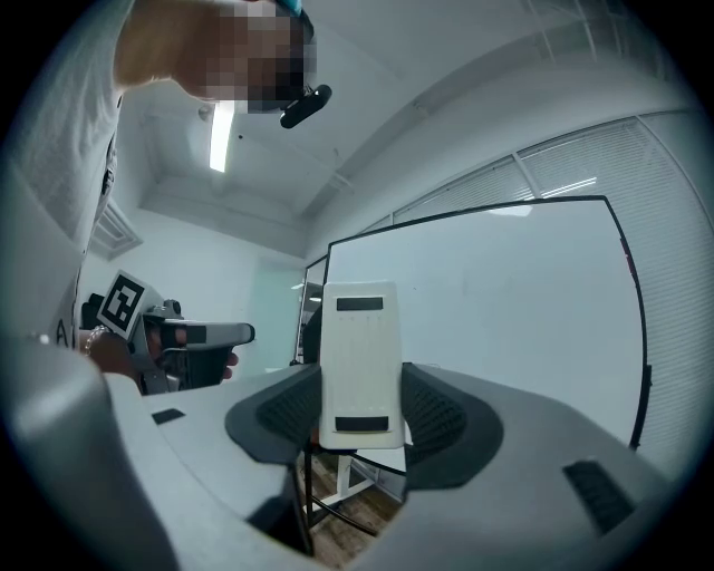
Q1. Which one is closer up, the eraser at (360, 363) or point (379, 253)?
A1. eraser at (360, 363)

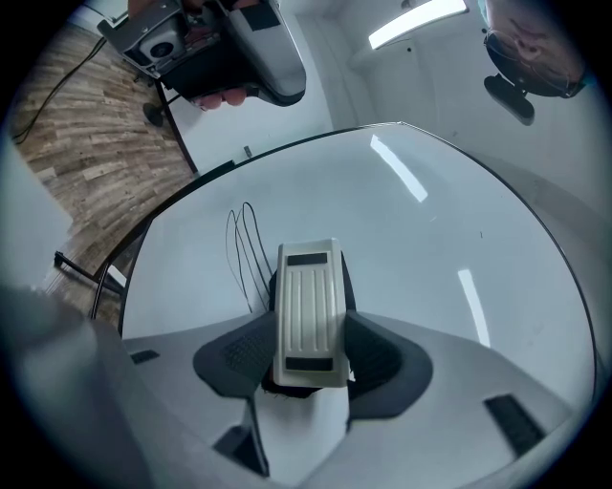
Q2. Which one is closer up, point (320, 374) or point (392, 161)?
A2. point (320, 374)

